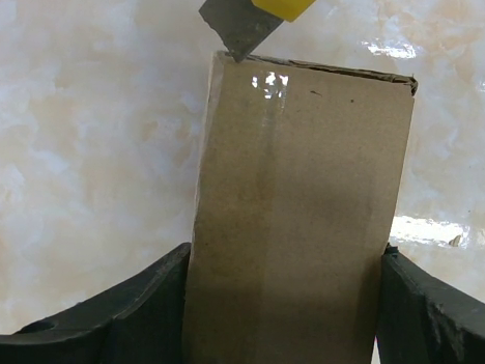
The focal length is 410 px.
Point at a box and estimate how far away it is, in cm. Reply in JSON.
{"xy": [301, 189], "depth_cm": 11.7}
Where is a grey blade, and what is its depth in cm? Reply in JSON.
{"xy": [235, 21], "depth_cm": 9.9}
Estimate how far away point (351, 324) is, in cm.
12.2
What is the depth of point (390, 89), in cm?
11.6
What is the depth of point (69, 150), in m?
0.220
